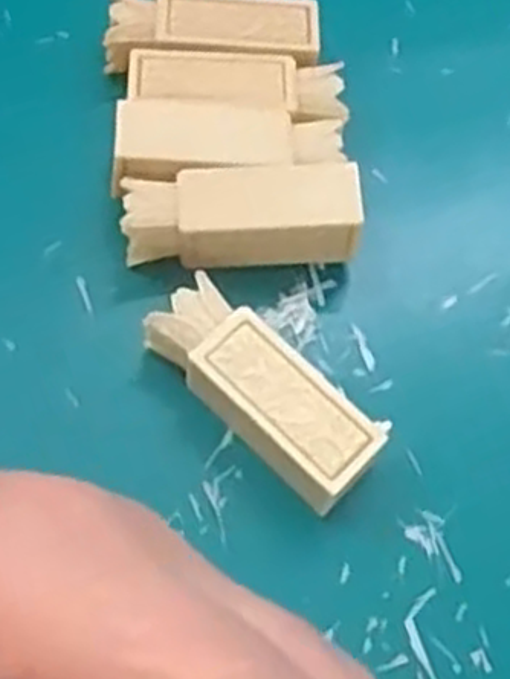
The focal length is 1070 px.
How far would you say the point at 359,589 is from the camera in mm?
253

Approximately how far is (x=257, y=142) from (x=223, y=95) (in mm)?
19

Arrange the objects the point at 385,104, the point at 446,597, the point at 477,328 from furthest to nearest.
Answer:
the point at 385,104, the point at 477,328, the point at 446,597

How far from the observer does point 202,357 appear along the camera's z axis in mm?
253

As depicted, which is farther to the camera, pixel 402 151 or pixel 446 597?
pixel 402 151

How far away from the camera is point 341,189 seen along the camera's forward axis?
271mm

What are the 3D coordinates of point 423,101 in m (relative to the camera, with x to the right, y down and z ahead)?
(0.052, -0.073, 0.323)

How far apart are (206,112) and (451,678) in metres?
0.15

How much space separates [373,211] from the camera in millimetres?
298

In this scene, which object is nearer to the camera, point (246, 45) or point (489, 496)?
point (489, 496)

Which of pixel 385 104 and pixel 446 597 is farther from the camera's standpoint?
pixel 385 104

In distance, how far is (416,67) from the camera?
32.9 cm

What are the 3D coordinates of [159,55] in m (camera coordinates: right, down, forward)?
(-0.027, -0.080, 0.293)

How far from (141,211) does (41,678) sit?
16.6 cm

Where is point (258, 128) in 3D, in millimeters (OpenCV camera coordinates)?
(1, -57, 283)

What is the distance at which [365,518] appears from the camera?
26.2cm

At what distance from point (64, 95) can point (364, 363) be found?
0.41 metres

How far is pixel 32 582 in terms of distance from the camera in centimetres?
12.2

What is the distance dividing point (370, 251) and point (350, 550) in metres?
0.08

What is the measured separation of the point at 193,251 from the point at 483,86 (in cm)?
11.7

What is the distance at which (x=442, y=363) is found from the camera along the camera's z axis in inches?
11.02

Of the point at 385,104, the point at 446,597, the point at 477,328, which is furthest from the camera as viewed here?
the point at 385,104

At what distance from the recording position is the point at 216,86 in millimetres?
289
